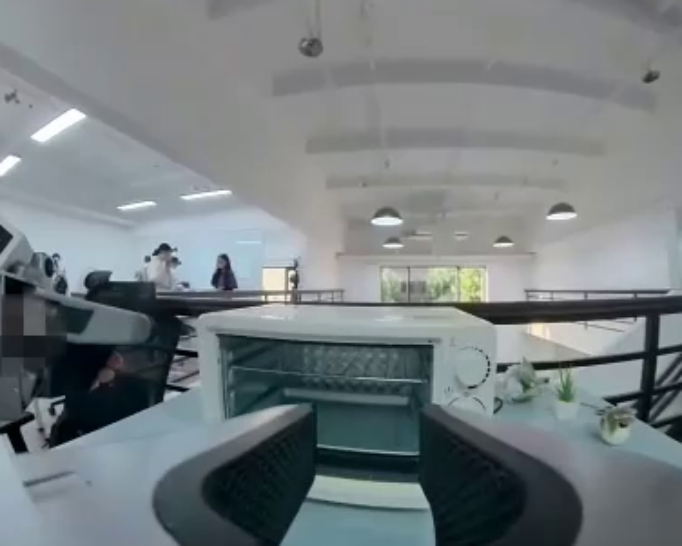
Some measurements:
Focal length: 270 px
Of the surface at (x=376, y=496) and the surface at (x=530, y=311), the shallower in depth is the surface at (x=376, y=496).
From the surface at (x=396, y=291) to the surface at (x=311, y=87) it is 4.14 meters.
From the surface at (x=530, y=311) to the surface at (x=247, y=182) it is 3.32 meters.
